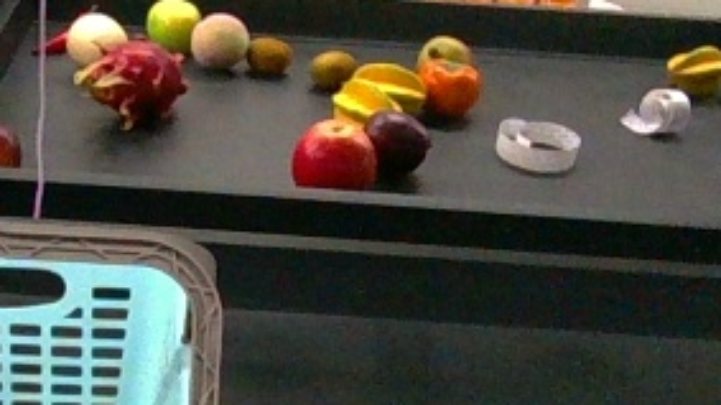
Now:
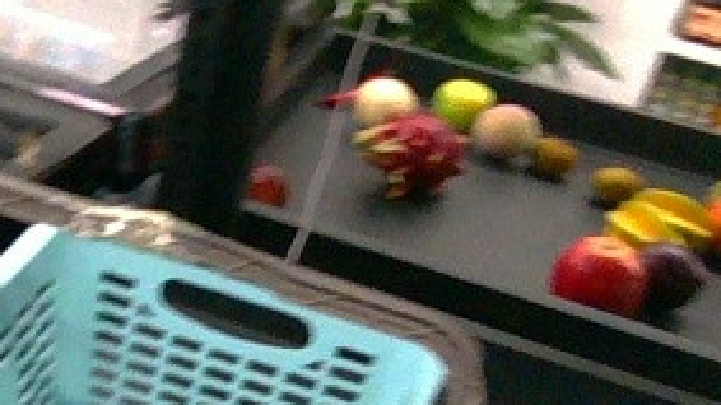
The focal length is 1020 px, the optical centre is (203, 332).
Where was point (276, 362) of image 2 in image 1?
[37, 321]
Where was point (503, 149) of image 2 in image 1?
[220, 58]
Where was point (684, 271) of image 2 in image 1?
[409, 134]
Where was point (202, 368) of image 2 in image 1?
out of view
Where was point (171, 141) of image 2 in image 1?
out of view
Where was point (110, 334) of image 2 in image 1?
out of view
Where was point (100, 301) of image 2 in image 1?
out of view
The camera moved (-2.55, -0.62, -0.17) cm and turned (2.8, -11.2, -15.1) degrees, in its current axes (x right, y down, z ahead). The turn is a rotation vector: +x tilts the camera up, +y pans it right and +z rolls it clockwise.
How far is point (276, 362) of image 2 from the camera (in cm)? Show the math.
Match in image 1: (37, 321)
Lens distortion: small
Without the rotation = (37, 321) rotated by (-2.8, 11.2, 15.1) degrees = (238, 354)
Disparity in x = 238 − 276 = -38 px
Pixels from centre = 238 − 203 = 35 px
Depth = (focal length × move right − pixels from centre × move ahead) / disparity = (1020 × (-2.55) − 35 × (-0.17)) / (-38) = (-2601 − (-5.95)) / (-38) = -2595.05 / (-38) = 68.3 cm
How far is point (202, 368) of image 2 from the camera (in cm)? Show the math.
Match in image 1: out of view, so can't triangulate
Estimated depth ≈ 70.1 cm
